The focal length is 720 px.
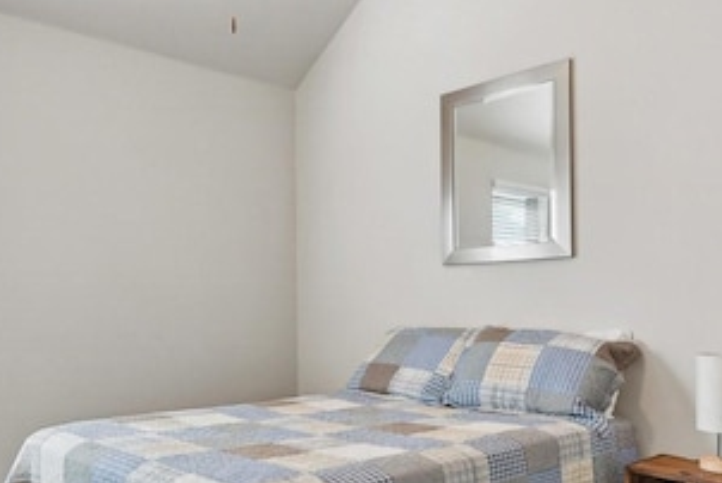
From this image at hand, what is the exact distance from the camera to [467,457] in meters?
2.00

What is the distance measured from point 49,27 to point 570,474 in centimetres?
296

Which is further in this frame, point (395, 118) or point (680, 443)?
point (395, 118)

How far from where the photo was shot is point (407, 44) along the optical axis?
379cm

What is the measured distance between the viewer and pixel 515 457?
7.01 feet

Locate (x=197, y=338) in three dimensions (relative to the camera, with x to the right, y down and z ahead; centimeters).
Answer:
(-89, 53, 382)

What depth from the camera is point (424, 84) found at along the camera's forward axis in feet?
12.1

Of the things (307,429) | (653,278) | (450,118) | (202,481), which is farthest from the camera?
(450,118)

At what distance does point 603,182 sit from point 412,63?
1.24 meters

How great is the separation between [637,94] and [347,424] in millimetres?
1714

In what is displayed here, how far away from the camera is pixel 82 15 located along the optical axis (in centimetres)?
340

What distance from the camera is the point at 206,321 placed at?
12.7 feet

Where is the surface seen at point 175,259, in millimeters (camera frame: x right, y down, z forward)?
(-986, 101, 3763)

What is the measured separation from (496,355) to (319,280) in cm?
154

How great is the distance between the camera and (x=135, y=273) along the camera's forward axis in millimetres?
3593

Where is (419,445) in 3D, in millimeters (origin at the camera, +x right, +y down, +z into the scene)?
(169, 601, 2074)

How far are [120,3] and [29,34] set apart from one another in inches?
17.3

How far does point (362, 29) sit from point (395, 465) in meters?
2.79

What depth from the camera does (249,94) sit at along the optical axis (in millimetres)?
4183

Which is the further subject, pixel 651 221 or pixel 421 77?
pixel 421 77

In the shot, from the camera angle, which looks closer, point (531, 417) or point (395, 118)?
point (531, 417)

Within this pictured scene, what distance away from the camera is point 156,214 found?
370 centimetres

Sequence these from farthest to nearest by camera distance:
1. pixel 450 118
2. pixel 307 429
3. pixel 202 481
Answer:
pixel 450 118 > pixel 307 429 > pixel 202 481
